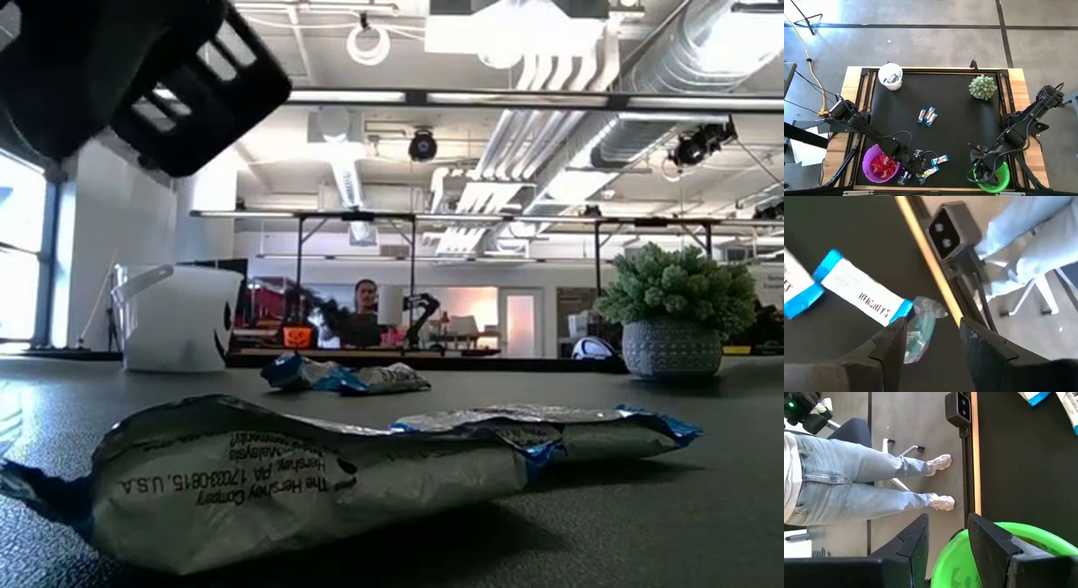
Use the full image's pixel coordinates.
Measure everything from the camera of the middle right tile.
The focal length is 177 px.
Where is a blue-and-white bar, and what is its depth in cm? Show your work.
Pixel: (864, 296)
Edges: (853, 304), (871, 278)
Size in pixels = sqrt((871 - 853)^2 + (304 - 278)^2) = 32 px
Real size ≈ 2.9 cm
Depth = focal length * real size / size in pixels = 177 * 2.9 / 32 = 16.0 cm
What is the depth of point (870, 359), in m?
0.058
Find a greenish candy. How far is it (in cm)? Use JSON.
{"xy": [919, 331], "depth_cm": 15.9}
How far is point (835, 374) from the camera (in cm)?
3.5
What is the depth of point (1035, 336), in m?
1.256
